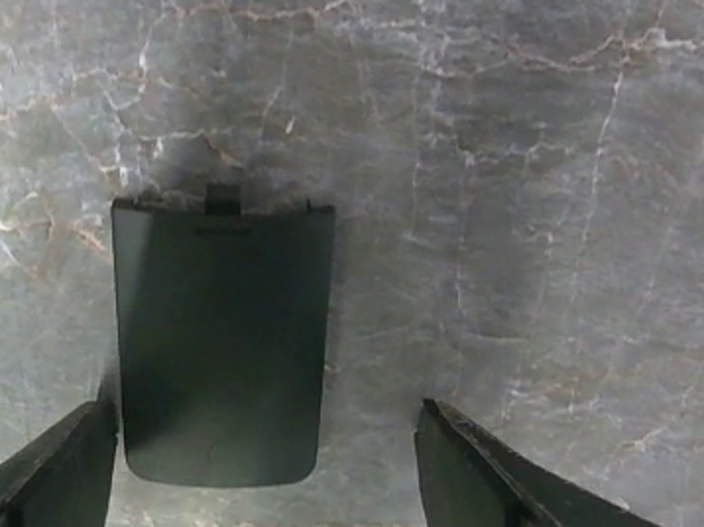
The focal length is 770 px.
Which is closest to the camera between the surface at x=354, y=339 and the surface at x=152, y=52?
The surface at x=152, y=52

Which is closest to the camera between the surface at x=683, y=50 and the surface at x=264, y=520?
The surface at x=683, y=50

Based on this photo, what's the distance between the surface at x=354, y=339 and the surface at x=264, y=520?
4.6 cm

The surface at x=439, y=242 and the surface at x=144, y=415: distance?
6.3 cm

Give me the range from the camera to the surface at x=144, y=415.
14.0 cm

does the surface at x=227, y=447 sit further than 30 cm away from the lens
No

